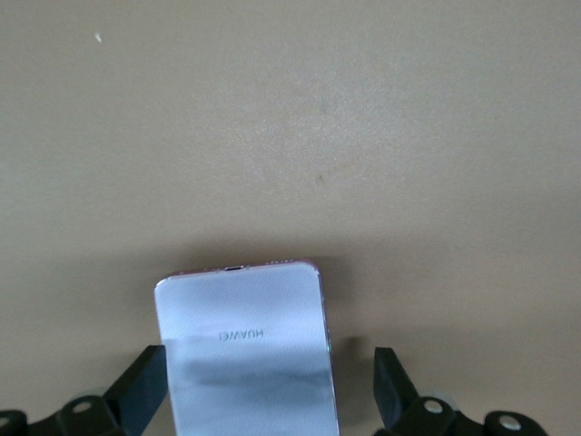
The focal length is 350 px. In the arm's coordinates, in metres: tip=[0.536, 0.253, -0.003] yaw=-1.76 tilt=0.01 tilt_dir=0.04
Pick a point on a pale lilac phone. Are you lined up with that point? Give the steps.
Pale lilac phone: at (248, 350)
Going straight down, the gripper lands at: (271, 355)
Gap right in the image ~ -0.009 m
Gap up in the image ~ 0.006 m
Image right, in the arm's axes = (cos(yaw), sin(yaw)) = (cos(-1.76), sin(-1.76)) = (-0.188, -0.982)
Image up, in the arm's axes = (-sin(yaw), cos(yaw)) = (0.982, -0.188)
Move = gap right * image right + gap up * image up = -0.009 * (-0.188, -0.982) + 0.006 * (0.982, -0.188) = (0.008, 0.008) m
New position = tip + move = (0.536, 0.253) + (0.008, 0.008) = (0.544, 0.261) m
Length of the move = sqrt(0.008**2 + 0.008**2) = 0.011 m
Lined up (within 0.02 m)? 0.011 < 0.02, so yes
